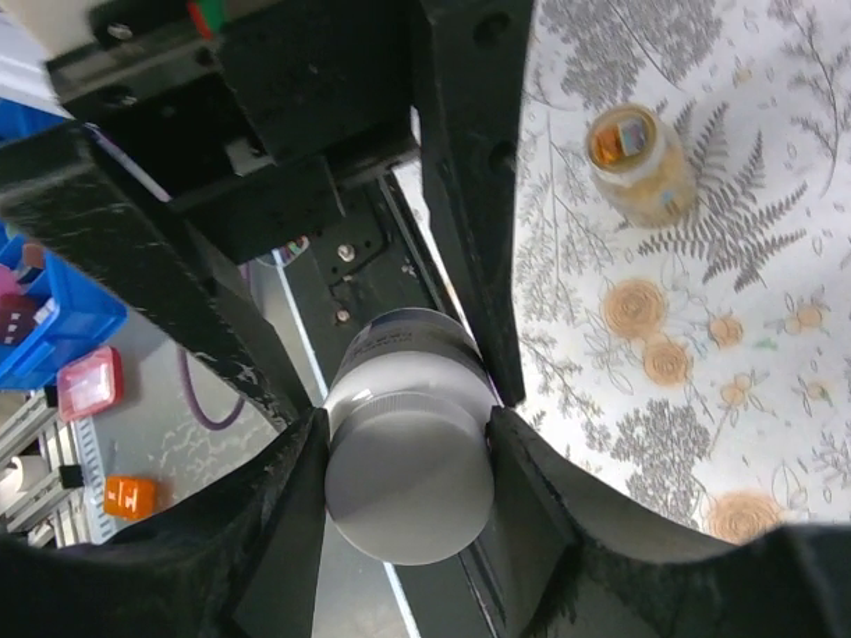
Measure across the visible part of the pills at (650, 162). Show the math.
Real size ≈ 5.0 cm
Endpoints: (598, 188), (683, 146)
Size in pixels = √((683 - 598)² + (188 - 146)²) = 95 px
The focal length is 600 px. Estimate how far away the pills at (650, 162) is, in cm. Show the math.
Distance from the camera = focal length · real size / size in pixels = 600 · 5.0 / 95 = 31.6 cm
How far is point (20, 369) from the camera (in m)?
0.697
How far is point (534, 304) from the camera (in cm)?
43.4
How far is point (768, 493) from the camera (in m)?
0.346
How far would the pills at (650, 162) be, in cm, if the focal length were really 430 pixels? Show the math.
Distance from the camera = focal length · real size / size in pixels = 430 · 5.0 / 95 = 22.6 cm
